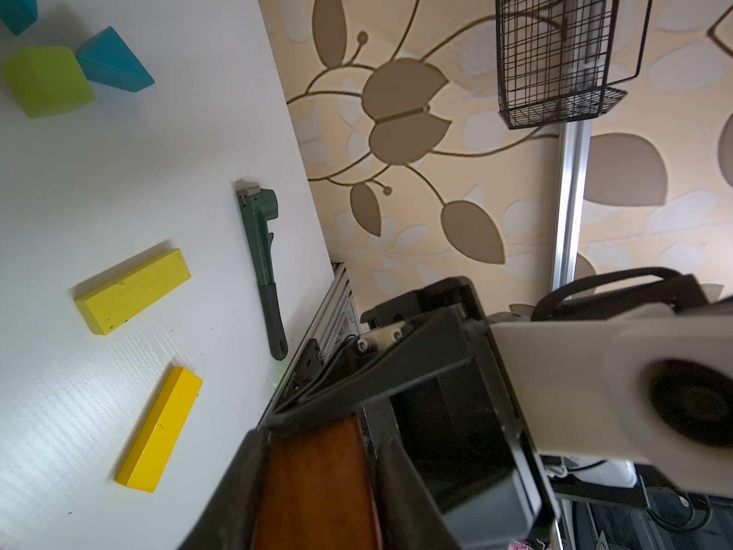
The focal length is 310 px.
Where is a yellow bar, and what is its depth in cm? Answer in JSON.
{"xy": [145, 463], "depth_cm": 24.5}
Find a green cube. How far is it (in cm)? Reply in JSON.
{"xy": [44, 75], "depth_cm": 18.7}
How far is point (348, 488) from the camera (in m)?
0.076
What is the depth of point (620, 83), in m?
0.396
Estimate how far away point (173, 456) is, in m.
0.283
